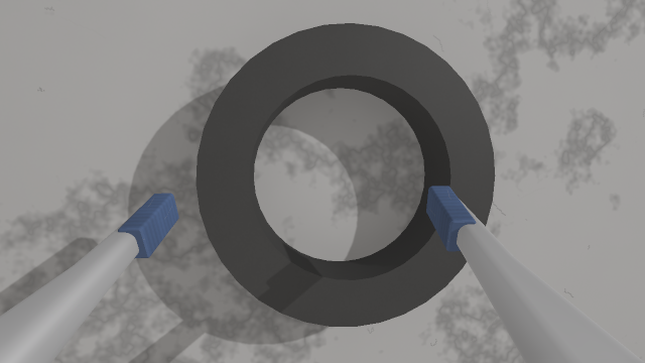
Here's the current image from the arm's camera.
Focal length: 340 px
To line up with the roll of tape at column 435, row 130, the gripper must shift right.
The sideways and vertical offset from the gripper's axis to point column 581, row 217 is thirteen centimetres right and three centimetres down.
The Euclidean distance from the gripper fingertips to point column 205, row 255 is six centimetres.
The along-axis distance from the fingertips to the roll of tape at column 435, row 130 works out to three centimetres.
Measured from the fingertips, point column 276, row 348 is eight centimetres away.
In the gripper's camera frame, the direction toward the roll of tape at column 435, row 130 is up.
